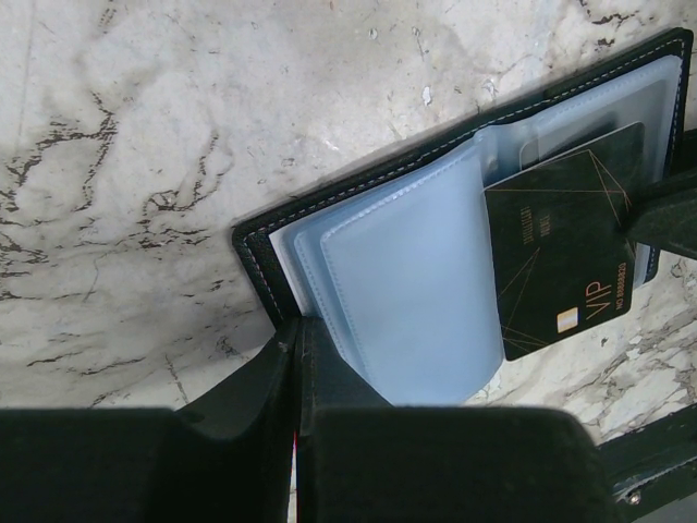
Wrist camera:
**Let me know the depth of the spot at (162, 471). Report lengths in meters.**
0.033 m.

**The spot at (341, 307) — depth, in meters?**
0.148 m.

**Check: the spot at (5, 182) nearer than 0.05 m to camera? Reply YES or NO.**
NO.

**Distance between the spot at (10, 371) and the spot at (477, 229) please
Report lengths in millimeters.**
143 mm.

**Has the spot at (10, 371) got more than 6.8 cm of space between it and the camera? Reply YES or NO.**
YES.

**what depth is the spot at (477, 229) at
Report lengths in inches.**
6.1 in.

